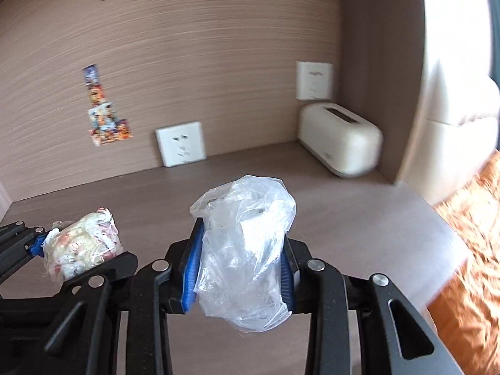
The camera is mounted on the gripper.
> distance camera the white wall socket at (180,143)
The white wall socket at (180,143) sits about 0.418 m away.
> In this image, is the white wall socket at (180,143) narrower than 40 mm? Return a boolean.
false
